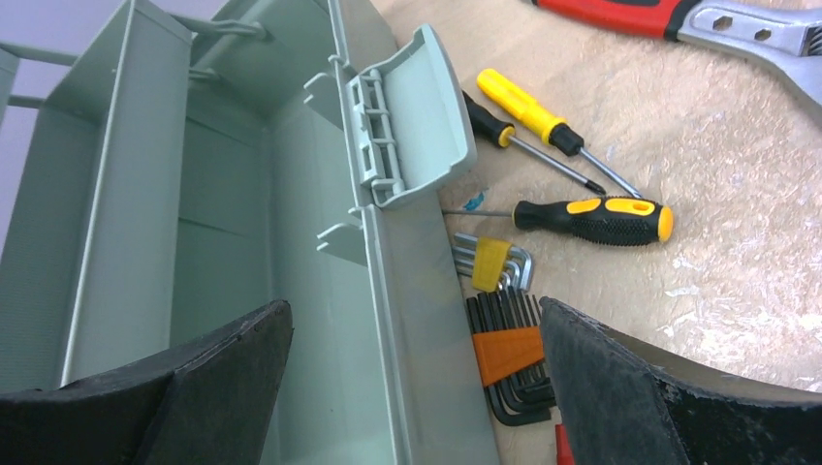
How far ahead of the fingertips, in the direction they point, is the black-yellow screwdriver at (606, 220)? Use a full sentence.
The forward distance from the fingertips along the tool axis to the black-yellow screwdriver at (606, 220) is 7.0 cm.
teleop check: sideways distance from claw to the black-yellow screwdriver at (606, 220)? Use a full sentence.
Laterally, the black-yellow screwdriver at (606, 220) lies away from the gripper tips by 9.7 cm to the right.
